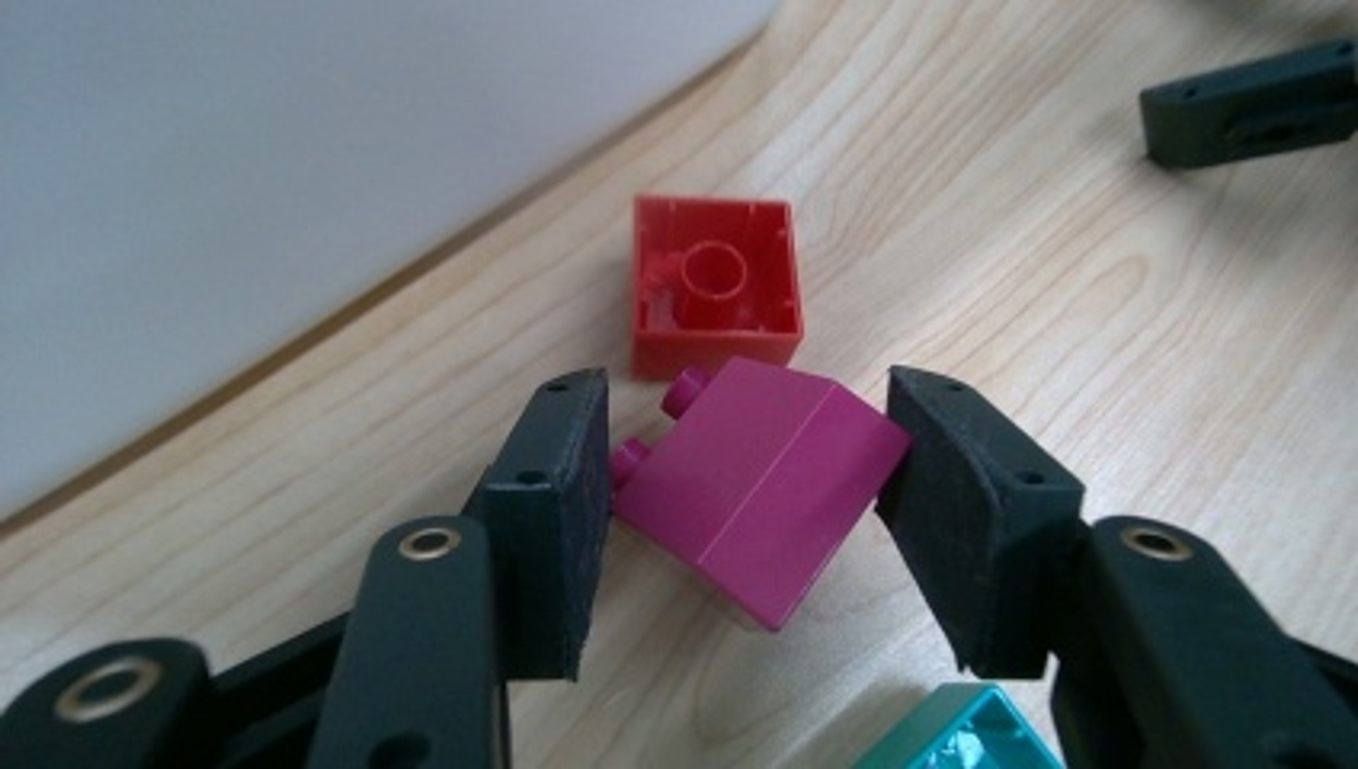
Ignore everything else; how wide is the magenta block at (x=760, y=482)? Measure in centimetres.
roughly 3.1 cm

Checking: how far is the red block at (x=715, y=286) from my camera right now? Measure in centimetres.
roughly 13.4 cm

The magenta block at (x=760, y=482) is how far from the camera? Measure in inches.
roughly 3.5 in

